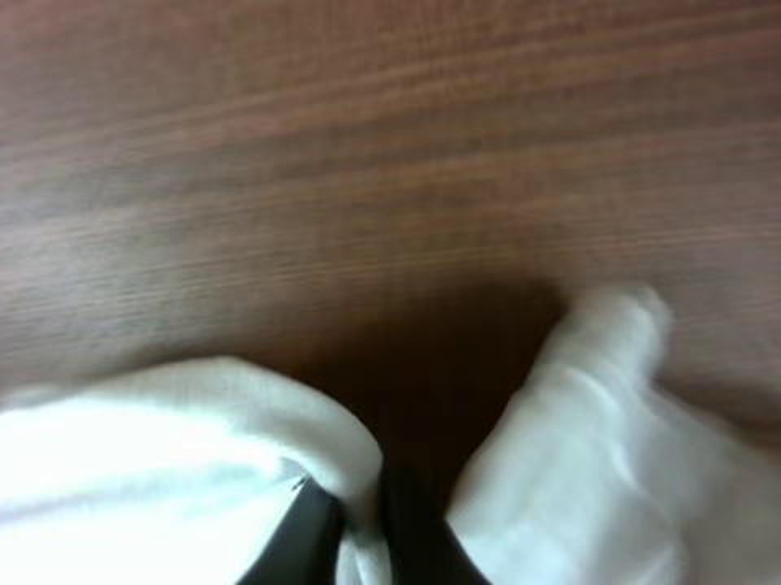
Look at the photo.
Q1. how much do we shift the wrist sideways to center the fingers on the white fabric seen at 111,481
[inches] Use a full sentence.
A1. Taken left-right from the claw, the white fabric seen at 111,481 is located 3.2 in to the left.

Q2. How far in front of the tool tip does the white fabric seen at 111,481 sit along the approach axis, ignoring sideways offset, in inches? Use a full sentence.
A2. In the pointing direction, the distance still to close between the jaws and the white fabric seen at 111,481 is 2.1 in.

